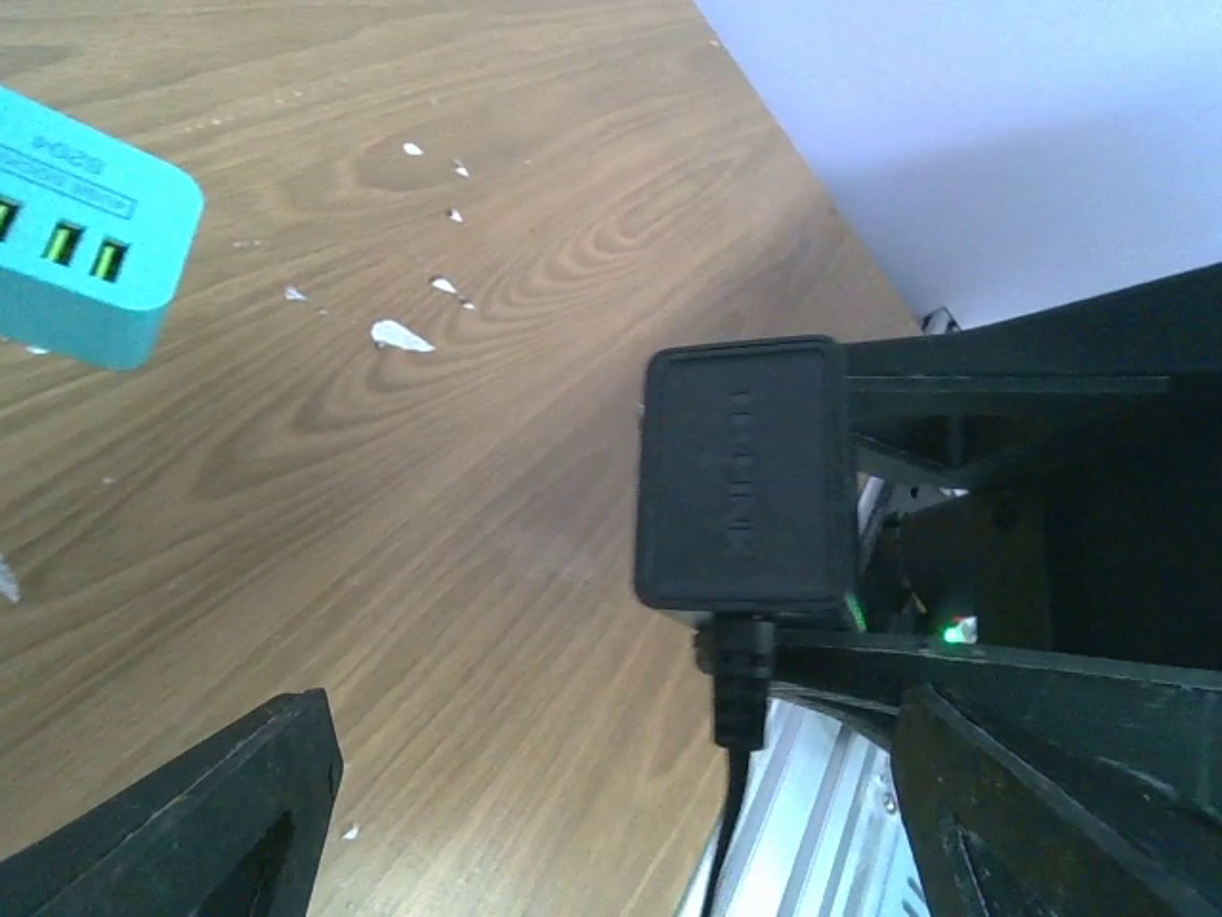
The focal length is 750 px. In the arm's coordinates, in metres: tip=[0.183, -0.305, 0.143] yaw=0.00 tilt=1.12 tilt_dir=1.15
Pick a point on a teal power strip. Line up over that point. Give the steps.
Teal power strip: at (100, 218)
Where the gripper would land: (268, 813)
Gap right in the image ≈ -0.078 m
Gap up in the image ≈ 0.126 m
Image right, in the arm's axes = (cos(yaw), sin(yaw)) = (cos(0.00), sin(0.00)) = (1.000, 0.000)
Image up, in the arm's axes = (-sin(yaw), cos(yaw)) = (0.000, 1.000)
Move = gap right × image right + gap up × image up = -0.078 × (1.000, 0.000) + 0.126 × (0.000, 1.000) = (-0.078, 0.126) m
Goal = tip + move = (0.183, -0.305) + (-0.078, 0.126) = (0.105, -0.179) m
Distance to move = √((-0.078)² + 0.126²) = 0.148 m
Lined up to begin with (within 0.02 m)? 0.148 ≥ 0.02, so no
